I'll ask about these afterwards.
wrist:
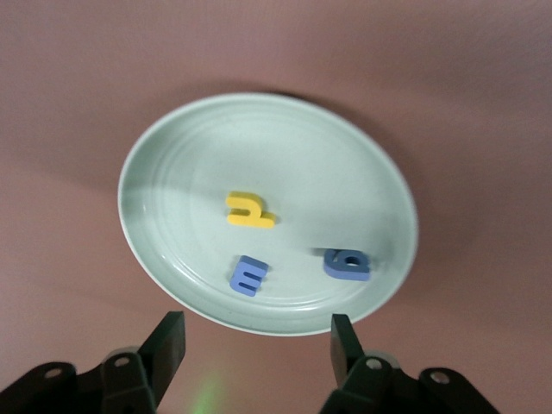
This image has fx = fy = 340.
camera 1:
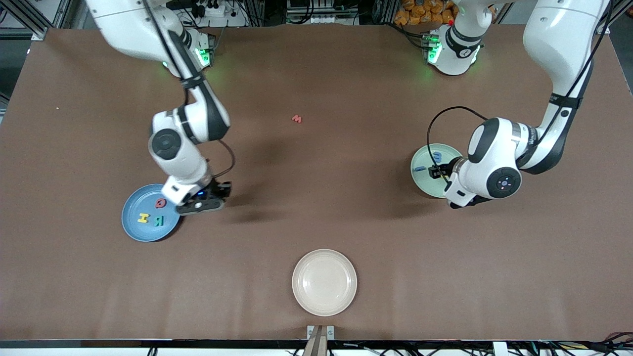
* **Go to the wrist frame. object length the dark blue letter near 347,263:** 3.2 cm
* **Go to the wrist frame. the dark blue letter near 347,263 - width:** 2.3 cm
